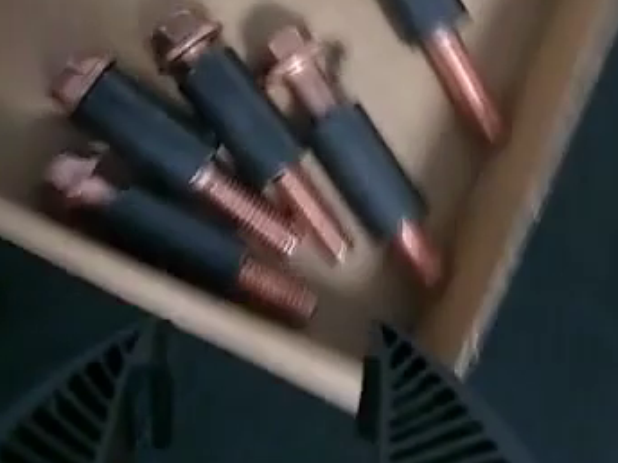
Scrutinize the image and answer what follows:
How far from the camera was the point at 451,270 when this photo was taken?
22.7 cm

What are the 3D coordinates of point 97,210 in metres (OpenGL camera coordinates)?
(-0.054, 0.005, -0.206)

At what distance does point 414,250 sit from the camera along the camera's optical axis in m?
0.223

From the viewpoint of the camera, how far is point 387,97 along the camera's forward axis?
22.9 cm

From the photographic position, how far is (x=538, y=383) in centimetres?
23.7

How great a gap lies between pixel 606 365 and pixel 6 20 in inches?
7.53

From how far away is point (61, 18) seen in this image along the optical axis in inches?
8.48

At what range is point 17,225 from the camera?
175 millimetres

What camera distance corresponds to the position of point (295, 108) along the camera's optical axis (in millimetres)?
224

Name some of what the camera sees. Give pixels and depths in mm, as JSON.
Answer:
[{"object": "cardboard box", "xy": [584, 40], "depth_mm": 220}]

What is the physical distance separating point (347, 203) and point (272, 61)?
4.4cm

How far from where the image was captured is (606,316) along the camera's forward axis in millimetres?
241

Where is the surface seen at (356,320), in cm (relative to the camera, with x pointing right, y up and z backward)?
(1.3, -2.4, -22.6)

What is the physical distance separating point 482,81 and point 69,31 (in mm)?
114
